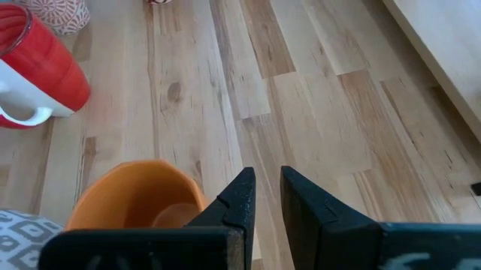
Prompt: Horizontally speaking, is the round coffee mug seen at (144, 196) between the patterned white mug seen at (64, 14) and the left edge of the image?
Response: No.

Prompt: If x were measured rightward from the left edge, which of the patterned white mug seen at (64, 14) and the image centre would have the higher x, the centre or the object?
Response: The centre.

